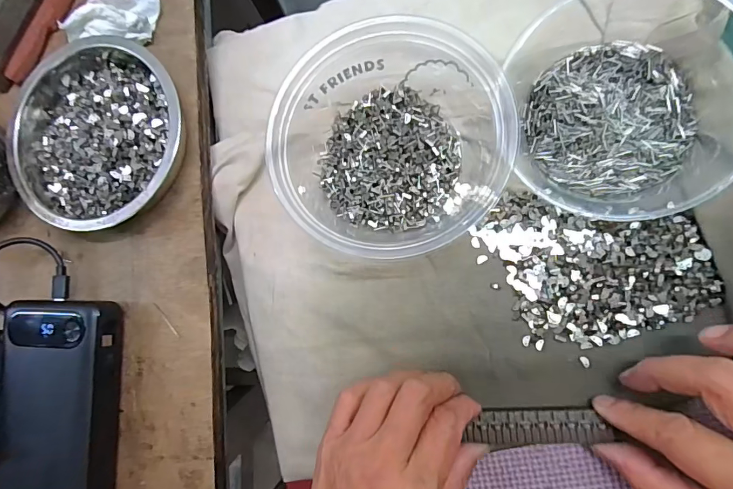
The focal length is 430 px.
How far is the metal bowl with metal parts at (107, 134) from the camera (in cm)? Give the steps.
Opposite edges: (93, 35), (93, 232)
Actual size ≈ 12.8 cm
Apparent size = 232 - 35 = 197 px
Distance from the camera = focal length · actual size / apparent size = 430 · 12.8 / 197 = 27.9 cm
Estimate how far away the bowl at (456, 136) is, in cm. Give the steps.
Opposite edges: (266, 136), (517, 136)
Actual size ≈ 15.4 cm
Apparent size = 517 - 266 = 251 px
Distance from the camera = focal length · actual size / apparent size = 430 · 15.4 / 251 = 26.4 cm
